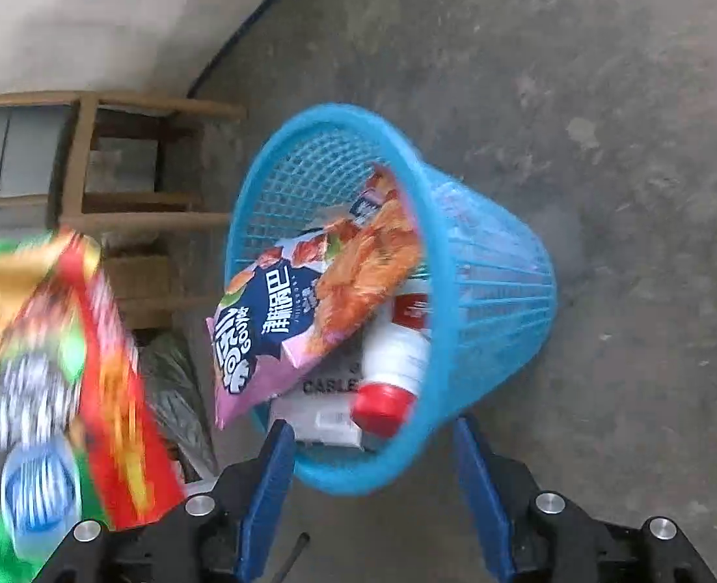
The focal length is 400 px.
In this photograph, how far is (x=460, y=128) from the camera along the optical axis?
0.402 meters

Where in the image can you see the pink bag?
[276, 324]

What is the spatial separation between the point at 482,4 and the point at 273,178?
12.91 inches

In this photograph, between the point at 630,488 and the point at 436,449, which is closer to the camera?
the point at 630,488

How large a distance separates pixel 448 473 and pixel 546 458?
13.1 centimetres

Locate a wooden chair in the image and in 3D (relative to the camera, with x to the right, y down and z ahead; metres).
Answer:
(79, 159), at (-0.475, -0.238, 0.540)

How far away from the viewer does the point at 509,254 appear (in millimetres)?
232

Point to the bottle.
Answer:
[393,370]

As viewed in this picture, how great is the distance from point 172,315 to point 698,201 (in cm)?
148.5

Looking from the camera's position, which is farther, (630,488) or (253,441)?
(253,441)

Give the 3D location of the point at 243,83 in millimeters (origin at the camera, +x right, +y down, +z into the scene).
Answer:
(-280, -513, 861)

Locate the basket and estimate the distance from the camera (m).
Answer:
[500, 264], 0.214 m

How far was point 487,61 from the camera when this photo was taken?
0.369 metres

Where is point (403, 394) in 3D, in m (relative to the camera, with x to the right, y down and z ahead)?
(0.023, 0.053, 0.202)

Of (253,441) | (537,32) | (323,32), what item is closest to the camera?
(537,32)

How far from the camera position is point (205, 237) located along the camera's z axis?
1.035 metres

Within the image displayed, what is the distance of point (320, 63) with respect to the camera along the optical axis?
0.608 metres

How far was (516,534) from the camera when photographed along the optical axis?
62 millimetres

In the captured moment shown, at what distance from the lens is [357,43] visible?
53.2cm

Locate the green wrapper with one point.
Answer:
[30,370]

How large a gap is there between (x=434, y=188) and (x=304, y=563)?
0.820 m

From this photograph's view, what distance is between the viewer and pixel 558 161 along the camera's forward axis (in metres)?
0.320
